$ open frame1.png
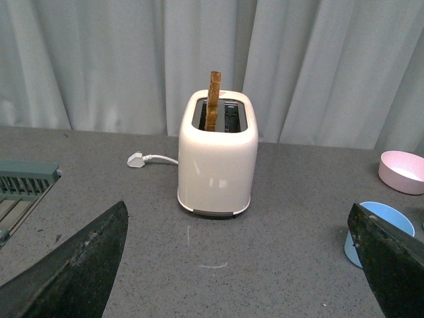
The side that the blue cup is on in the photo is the right.
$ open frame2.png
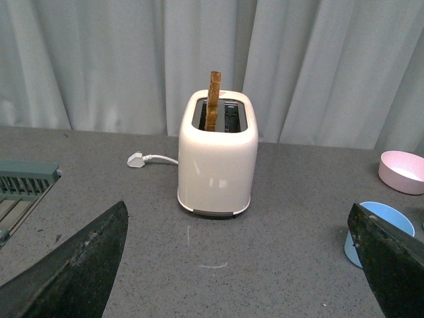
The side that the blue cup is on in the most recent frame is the right.
